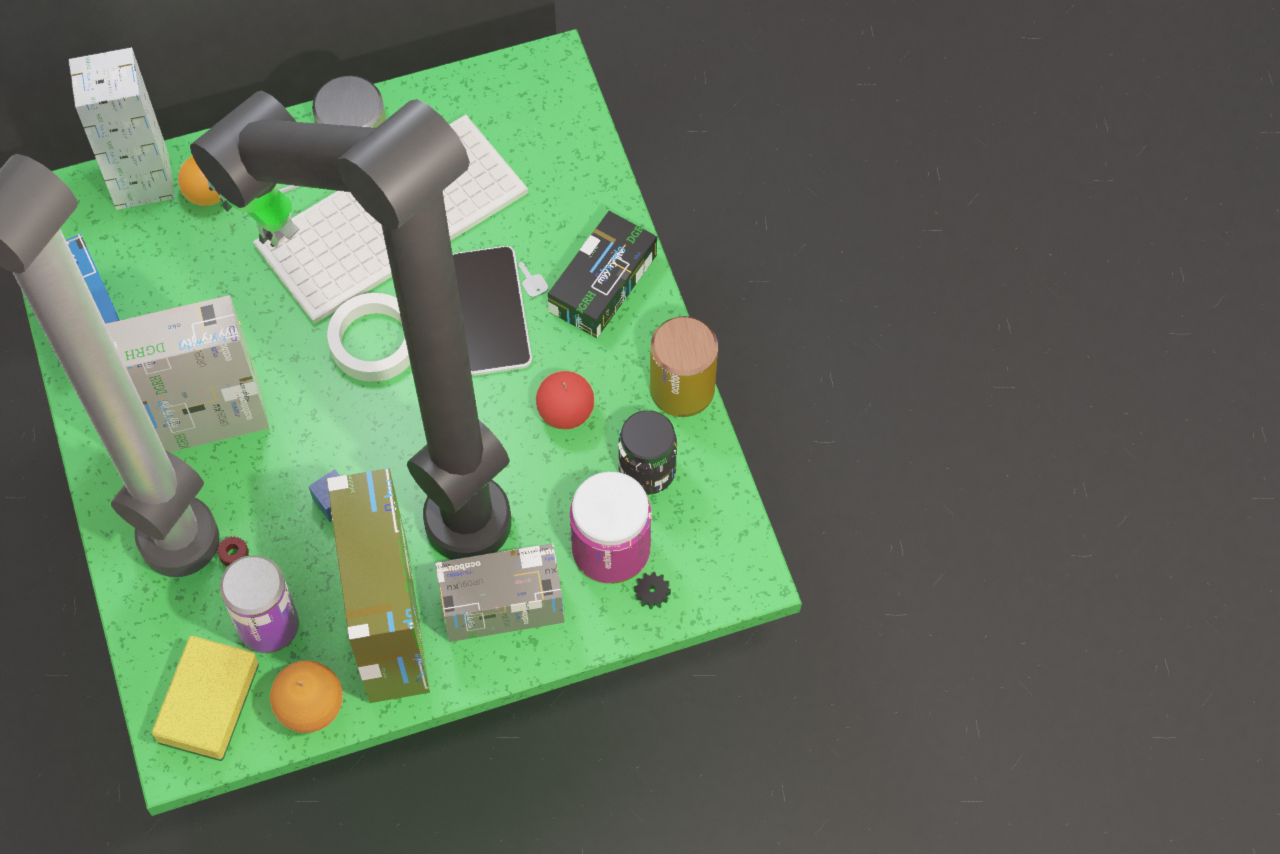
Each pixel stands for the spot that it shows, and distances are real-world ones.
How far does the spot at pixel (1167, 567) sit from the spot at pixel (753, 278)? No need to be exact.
0.7 m

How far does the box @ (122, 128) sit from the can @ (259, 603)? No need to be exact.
0.6 m

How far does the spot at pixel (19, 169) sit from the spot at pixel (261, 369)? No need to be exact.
0.7 m

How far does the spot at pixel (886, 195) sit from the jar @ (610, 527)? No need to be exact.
1.3 m

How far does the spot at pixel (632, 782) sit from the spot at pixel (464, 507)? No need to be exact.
0.8 m

